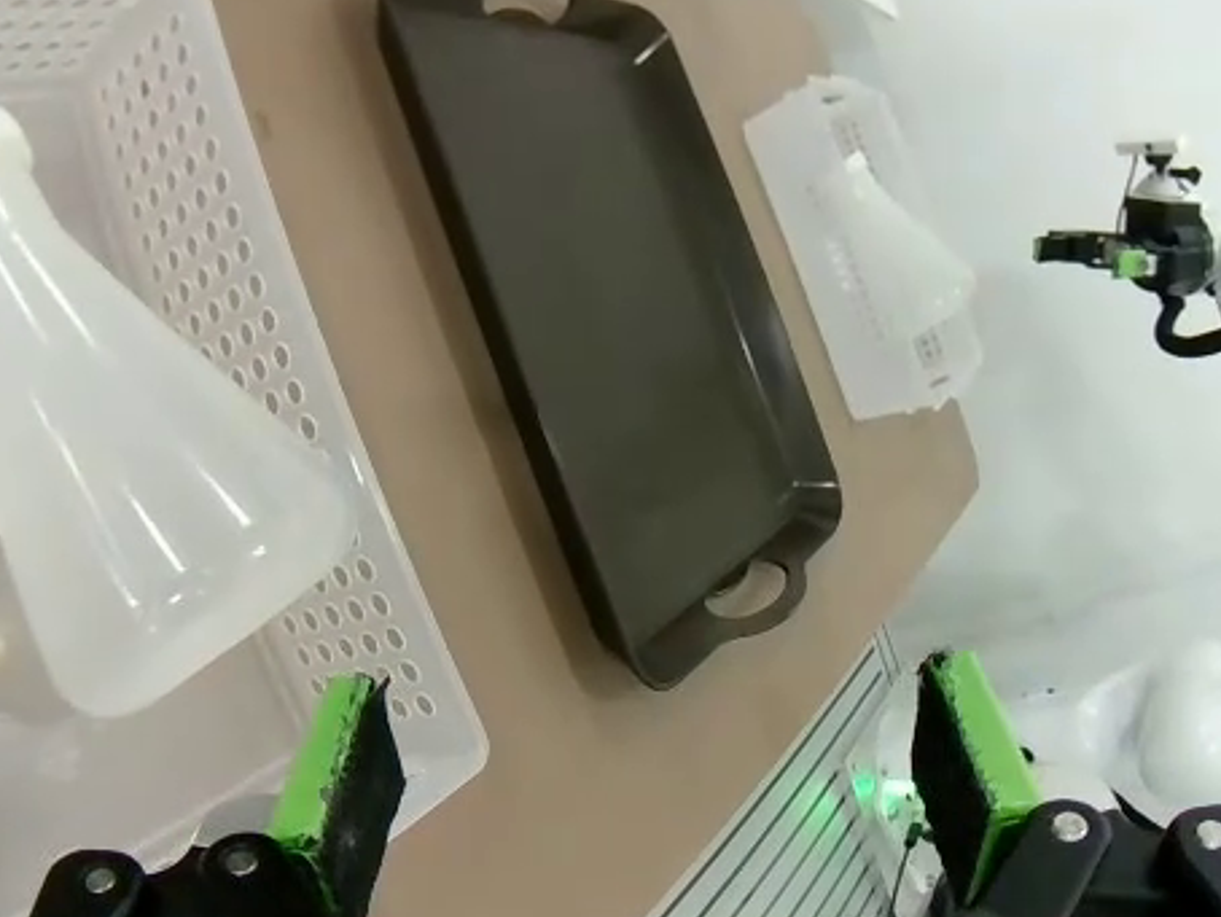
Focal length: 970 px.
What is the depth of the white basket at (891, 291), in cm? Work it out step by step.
Real size ≈ 28.6 cm
Edge pixels: (811, 82), (934, 404)
Apparent size = √((934 − 811)² + (404 − 82)²) = 345 px
Distance from the camera = focal length × real size / apparent size = 970 × 28.6 / 345 = 80.4 cm
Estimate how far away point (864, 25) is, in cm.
158.6
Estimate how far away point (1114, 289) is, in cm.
149.4
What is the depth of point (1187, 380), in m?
1.467
